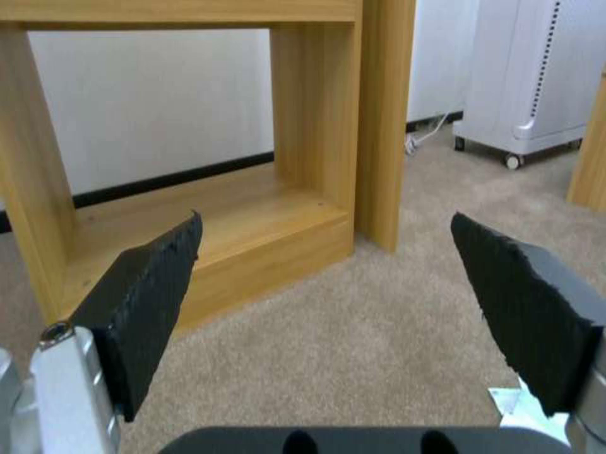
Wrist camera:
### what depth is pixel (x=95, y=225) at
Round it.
The depth is 69 centimetres.

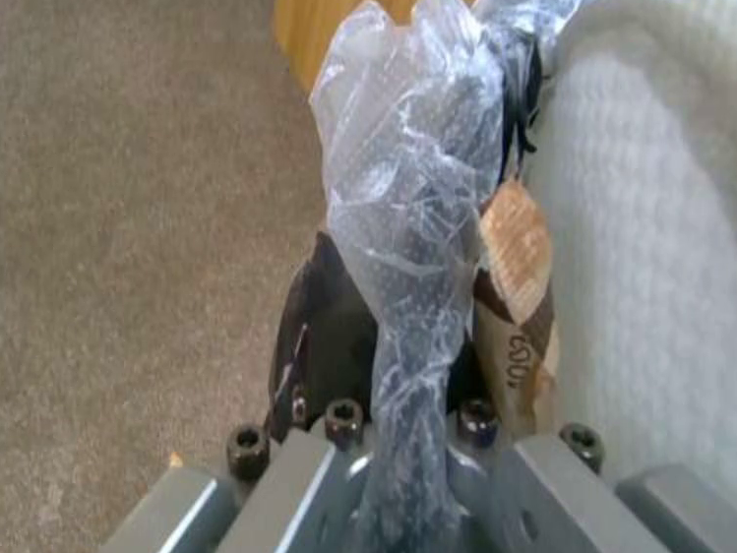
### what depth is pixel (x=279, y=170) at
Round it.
The depth is 61 centimetres.

